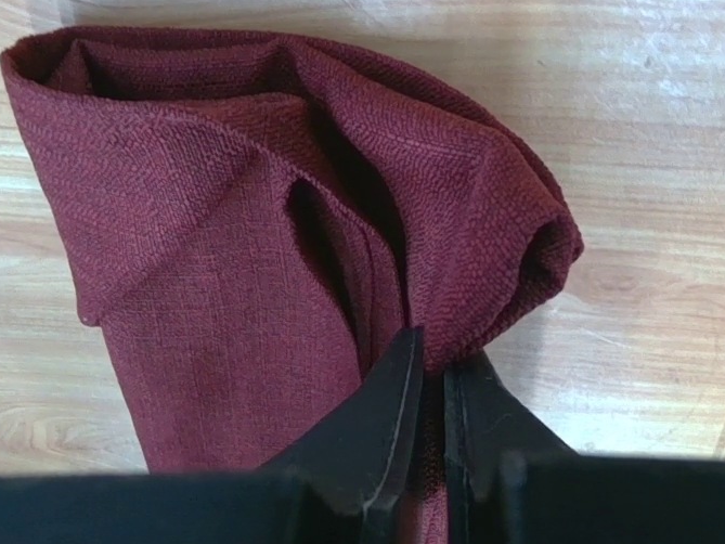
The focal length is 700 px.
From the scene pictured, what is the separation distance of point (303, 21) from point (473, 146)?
0.057 m

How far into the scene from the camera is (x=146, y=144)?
0.513 ft

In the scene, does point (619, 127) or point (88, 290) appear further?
point (88, 290)

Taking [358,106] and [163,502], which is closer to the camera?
[163,502]

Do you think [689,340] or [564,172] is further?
[689,340]

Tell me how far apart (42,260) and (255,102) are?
103mm

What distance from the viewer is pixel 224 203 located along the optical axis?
0.567ft

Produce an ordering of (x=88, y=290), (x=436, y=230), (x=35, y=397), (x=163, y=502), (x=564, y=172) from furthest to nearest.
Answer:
1. (x=35, y=397)
2. (x=88, y=290)
3. (x=564, y=172)
4. (x=436, y=230)
5. (x=163, y=502)

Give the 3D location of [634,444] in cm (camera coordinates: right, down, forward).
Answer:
(8.8, 5.6, 21.8)

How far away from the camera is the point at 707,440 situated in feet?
0.691

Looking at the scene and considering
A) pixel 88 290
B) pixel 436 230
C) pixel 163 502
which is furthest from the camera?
pixel 88 290

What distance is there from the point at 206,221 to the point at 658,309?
0.403 ft

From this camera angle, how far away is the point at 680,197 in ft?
0.549

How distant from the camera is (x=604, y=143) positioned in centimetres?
16.4

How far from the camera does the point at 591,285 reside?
7.37 inches

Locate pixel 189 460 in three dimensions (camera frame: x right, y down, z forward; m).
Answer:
(-0.054, 0.059, 0.227)

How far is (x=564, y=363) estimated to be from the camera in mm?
205

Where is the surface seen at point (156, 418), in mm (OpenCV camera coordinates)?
(-62, 44, 219)

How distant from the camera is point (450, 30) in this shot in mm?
156

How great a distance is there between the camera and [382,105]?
0.480 ft

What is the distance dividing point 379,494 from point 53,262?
0.597 feet

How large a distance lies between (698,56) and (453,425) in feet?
0.353

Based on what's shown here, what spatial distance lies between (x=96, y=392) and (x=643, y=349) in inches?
7.17
